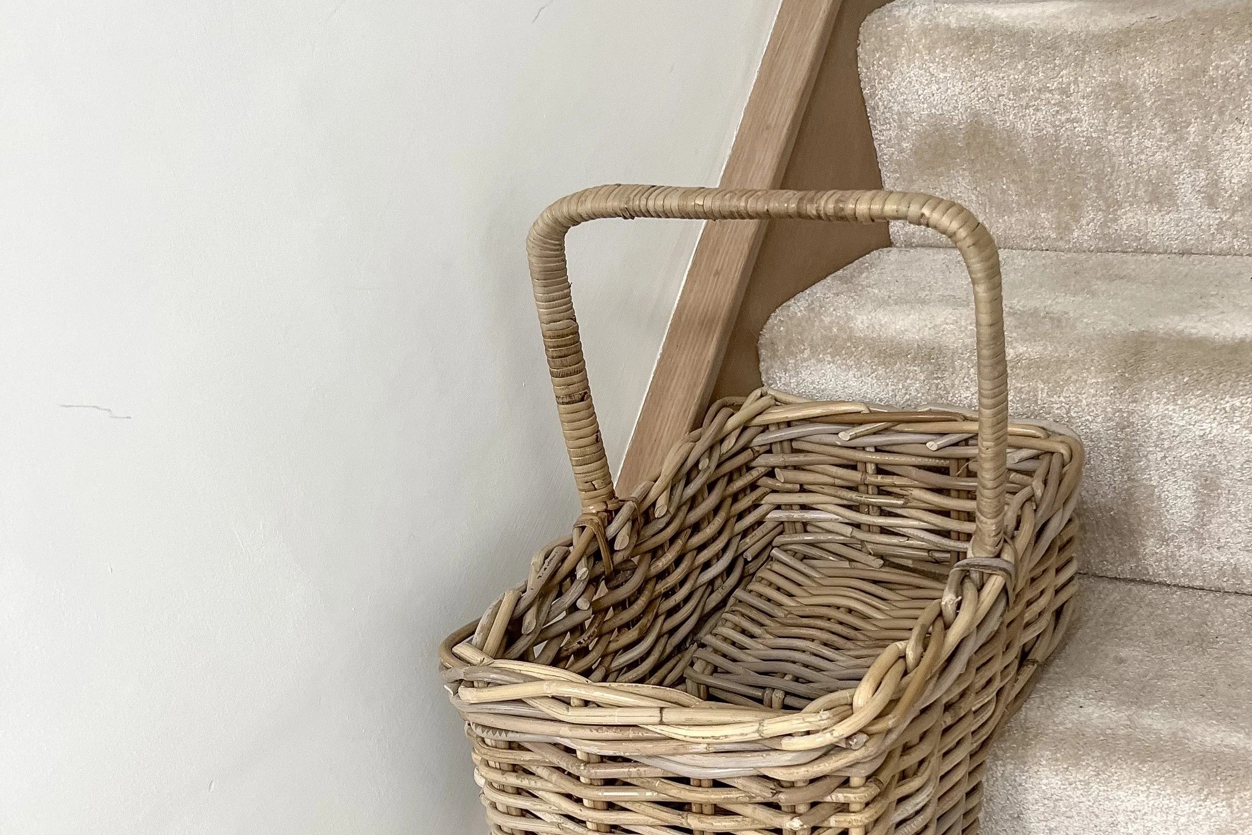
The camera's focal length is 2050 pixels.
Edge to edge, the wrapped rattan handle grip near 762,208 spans 22.7 cm.
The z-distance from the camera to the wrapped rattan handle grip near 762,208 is 95.4 cm.
